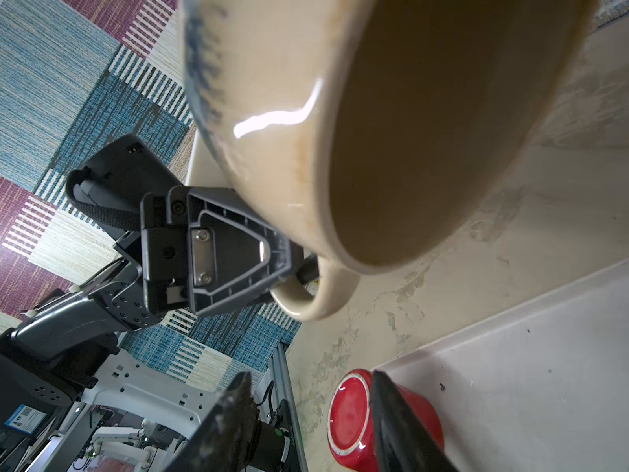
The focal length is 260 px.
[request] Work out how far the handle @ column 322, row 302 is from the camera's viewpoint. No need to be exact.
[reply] Approximately 9 centimetres
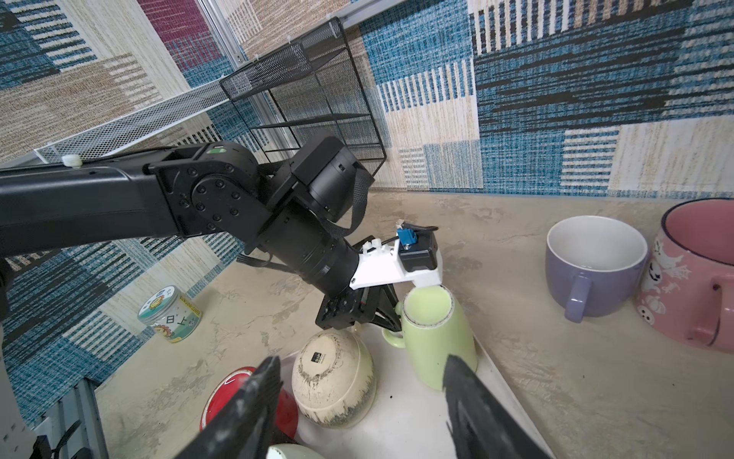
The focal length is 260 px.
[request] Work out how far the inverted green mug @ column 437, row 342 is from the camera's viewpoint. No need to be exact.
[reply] Approximately 27 centimetres
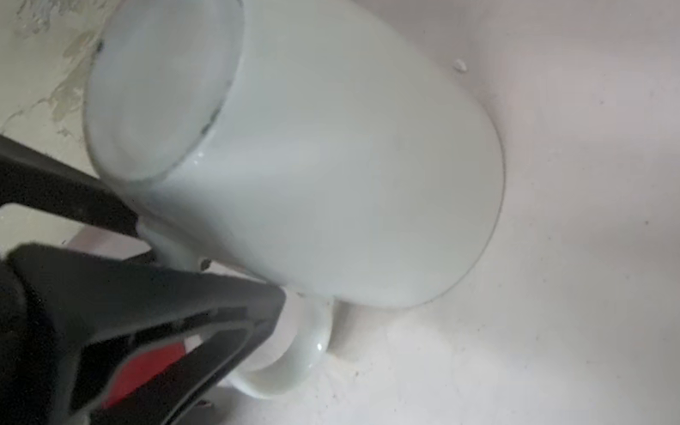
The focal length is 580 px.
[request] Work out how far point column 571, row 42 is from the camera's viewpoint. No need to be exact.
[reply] Approximately 18 centimetres
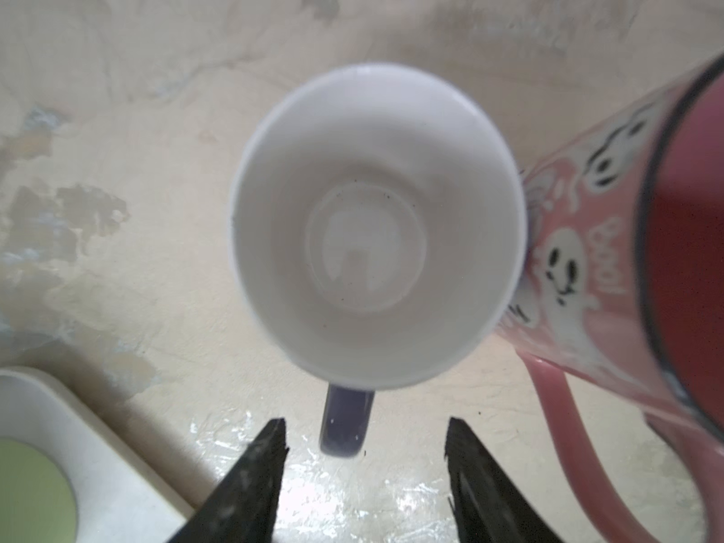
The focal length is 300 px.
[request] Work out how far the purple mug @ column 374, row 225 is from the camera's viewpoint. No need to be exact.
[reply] Approximately 17 centimetres
